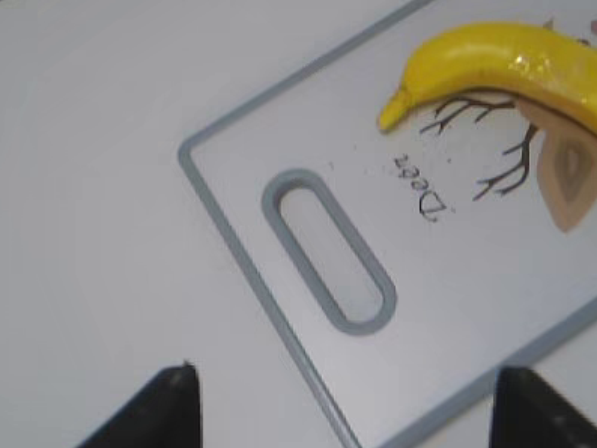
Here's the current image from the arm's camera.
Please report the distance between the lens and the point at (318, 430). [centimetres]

Roughly 39.0 centimetres from the viewpoint.

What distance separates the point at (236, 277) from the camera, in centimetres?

Roughly 43.4 centimetres.

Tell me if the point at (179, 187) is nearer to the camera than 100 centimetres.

yes

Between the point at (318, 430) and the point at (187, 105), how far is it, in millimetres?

I'd say 228 millimetres.

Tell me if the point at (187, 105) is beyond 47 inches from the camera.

no

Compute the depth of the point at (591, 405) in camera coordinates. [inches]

Its depth is about 14.4 inches.

